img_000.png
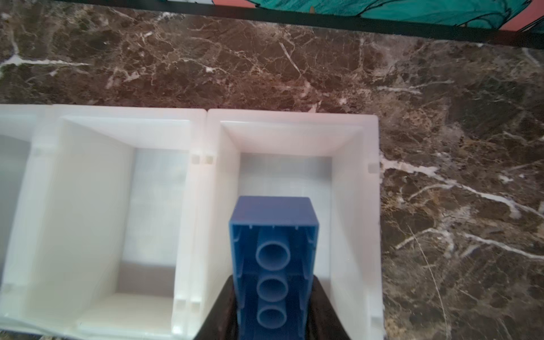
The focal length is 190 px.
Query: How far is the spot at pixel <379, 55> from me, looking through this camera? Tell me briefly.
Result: The camera is 22.0 cm from the spot at pixel <379, 55>.
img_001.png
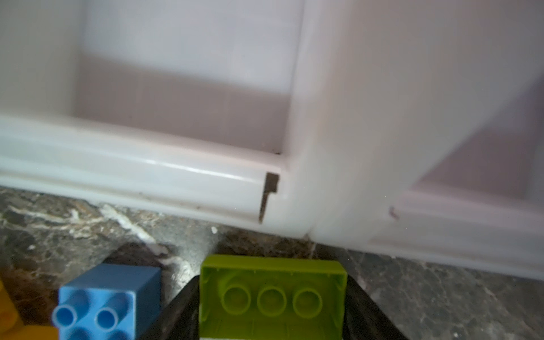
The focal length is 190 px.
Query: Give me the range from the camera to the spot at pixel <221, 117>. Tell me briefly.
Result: Close to 8.9 cm.
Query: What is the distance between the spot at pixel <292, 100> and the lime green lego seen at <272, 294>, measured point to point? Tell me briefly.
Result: Around 8.2 cm, point to point.
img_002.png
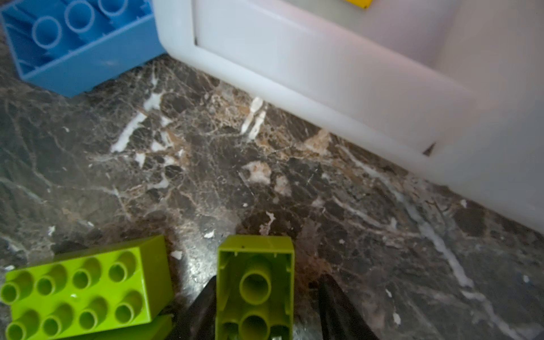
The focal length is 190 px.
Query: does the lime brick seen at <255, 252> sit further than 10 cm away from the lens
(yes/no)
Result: no
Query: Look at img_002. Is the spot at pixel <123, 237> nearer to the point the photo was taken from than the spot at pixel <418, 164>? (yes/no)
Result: no
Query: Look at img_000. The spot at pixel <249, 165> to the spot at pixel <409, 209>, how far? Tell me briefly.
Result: Around 17.1 cm, point to point.
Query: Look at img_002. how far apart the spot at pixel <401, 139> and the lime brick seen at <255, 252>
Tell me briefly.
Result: Best guess: 7.1 cm.
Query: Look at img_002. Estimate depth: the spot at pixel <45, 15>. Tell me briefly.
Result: The spot at pixel <45, 15> sits about 8.2 cm away.
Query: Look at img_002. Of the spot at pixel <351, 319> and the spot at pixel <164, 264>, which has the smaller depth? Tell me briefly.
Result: The closer one is the spot at pixel <351, 319>.
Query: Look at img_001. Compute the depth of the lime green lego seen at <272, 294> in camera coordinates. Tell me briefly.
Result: It's roughly 8.4 cm from the lens.
